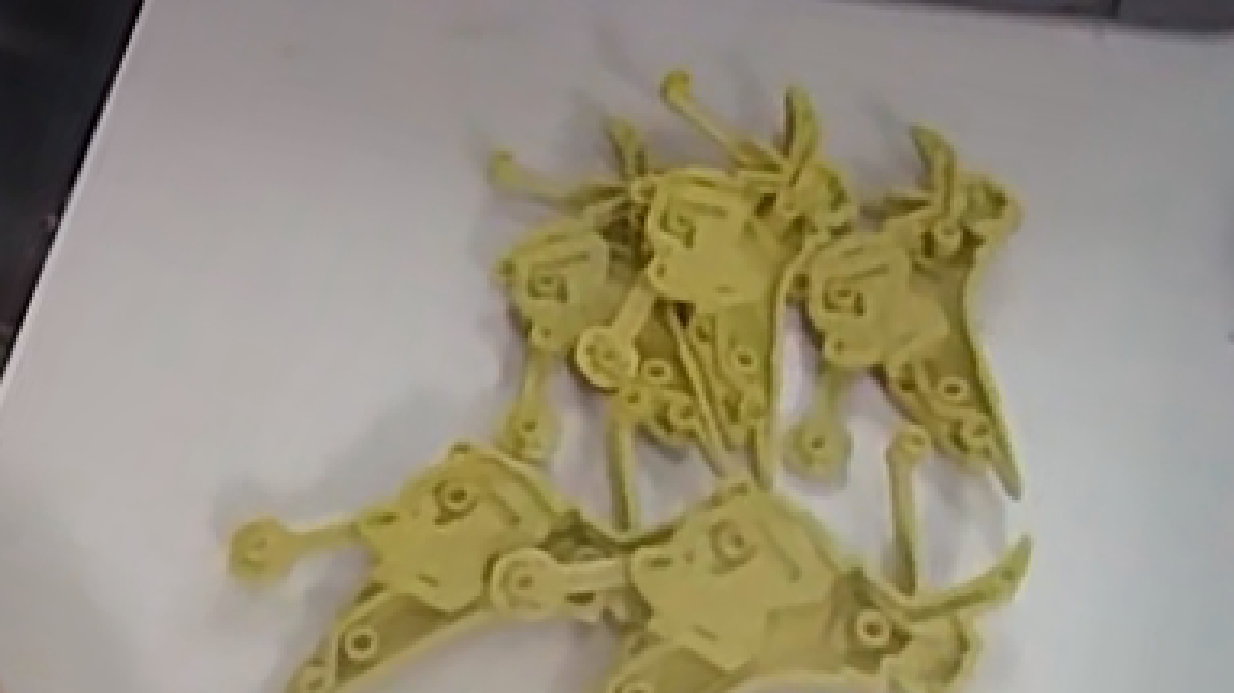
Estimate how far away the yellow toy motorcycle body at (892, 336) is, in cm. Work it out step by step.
Opposite edges: (923, 131), (923, 450)
Physical size ≈ 7.1 cm
Size in pixels = 450 − 131 = 319 px
Focal length ≈ 1970 px
Distance = focal length × physical size / size in pixels = 1970 × 7.1 / 319 = 43.8 cm
